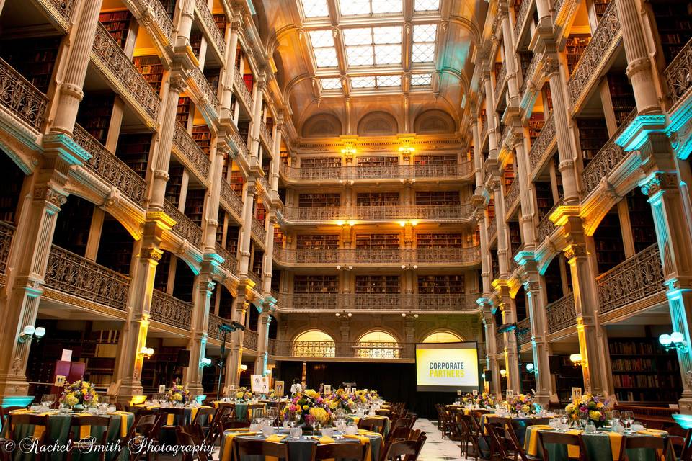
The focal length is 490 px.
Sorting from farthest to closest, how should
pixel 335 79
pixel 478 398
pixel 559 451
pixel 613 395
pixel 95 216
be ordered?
pixel 335 79, pixel 478 398, pixel 95 216, pixel 613 395, pixel 559 451

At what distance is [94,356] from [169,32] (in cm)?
740

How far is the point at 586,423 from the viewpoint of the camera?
5367 mm

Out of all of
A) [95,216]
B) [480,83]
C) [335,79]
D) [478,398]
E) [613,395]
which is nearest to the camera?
[613,395]

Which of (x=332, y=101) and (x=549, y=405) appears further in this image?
(x=332, y=101)

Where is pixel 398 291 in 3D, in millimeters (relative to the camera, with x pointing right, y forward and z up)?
(2387, 22266, -2782)

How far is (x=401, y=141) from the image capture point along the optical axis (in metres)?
23.9

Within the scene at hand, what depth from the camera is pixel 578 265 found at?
9281 mm

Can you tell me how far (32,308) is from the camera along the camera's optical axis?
6.72 meters

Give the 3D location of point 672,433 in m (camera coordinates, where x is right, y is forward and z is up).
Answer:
(4.07, 6.08, -2.54)

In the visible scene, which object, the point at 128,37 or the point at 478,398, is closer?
the point at 128,37

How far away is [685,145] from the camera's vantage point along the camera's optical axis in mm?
6172

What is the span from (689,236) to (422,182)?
1696 centimetres

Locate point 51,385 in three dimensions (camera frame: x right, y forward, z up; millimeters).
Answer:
(-5186, 8586, -2723)

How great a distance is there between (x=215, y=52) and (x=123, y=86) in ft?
17.5

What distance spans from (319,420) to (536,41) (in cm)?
996

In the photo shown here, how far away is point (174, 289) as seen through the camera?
13.7 m

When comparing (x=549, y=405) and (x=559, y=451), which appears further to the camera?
(x=549, y=405)

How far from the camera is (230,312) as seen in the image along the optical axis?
16.0 m

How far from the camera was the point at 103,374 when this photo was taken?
10.2 metres

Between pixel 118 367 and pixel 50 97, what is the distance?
197 inches

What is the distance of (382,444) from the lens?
499 cm

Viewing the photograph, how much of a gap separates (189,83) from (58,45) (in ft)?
13.8
